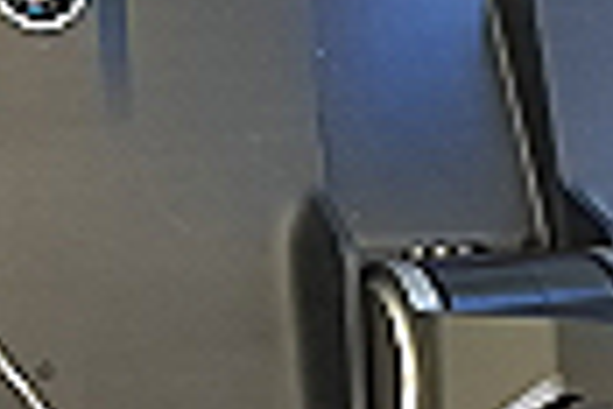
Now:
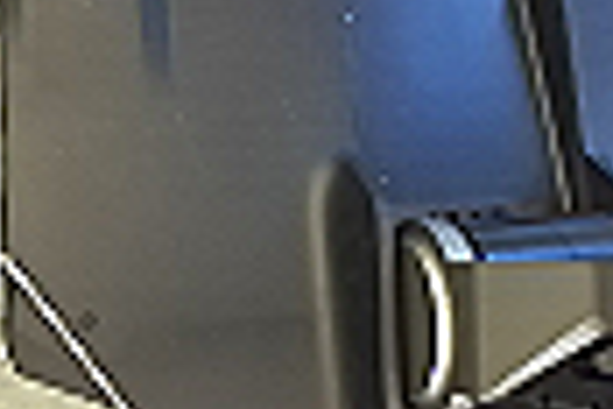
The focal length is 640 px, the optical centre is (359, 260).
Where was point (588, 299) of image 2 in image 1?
[550, 357]
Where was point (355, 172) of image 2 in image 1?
[322, 211]
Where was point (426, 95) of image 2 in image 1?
[399, 129]
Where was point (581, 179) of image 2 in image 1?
[560, 212]
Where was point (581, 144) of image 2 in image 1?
[559, 179]
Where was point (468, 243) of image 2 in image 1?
[433, 286]
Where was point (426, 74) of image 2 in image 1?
[399, 107]
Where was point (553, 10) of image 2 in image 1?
[528, 41]
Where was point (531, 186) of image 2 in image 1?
[508, 220]
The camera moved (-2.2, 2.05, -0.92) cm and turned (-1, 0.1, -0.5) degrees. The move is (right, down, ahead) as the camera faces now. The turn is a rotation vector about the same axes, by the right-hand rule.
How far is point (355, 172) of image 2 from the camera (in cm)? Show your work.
Same point in image 1: (322, 211)
Lens distortion: small
Without the rotation = (322, 211) rotated by (1, -0.1, 0.5) degrees = (321, 199)
Parallax in x = 321 − 355 = -34 px
Pixels from centre = 321 − 359 = -38 px
Depth = (focal length × move right − pixels from centre × move ahead) / parallax = (640 × (-2.2) − (-38) × (-0.92)) / (-34) = (-1408 − 34.96) / (-34) = -1442.96 / (-34) = 42.4 cm
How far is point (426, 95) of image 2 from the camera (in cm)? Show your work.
Same point in image 1: (399, 129)
Lens distortion: small
Without the rotation = (399, 129) rotated by (1, -0.1, 0.5) degrees = (399, 118)
Parallax in x = 399 − 426 = -27 px
Pixels from centre = 399 − 359 = 40 px
Depth = (focal length × move right − pixels from centre × move ahead) / parallax = (640 × (-2.2) − 40 × (-0.92)) / (-27) = (-1408 − (-36.8)) / (-27) = -1371.2 / (-27) = 50.8 cm
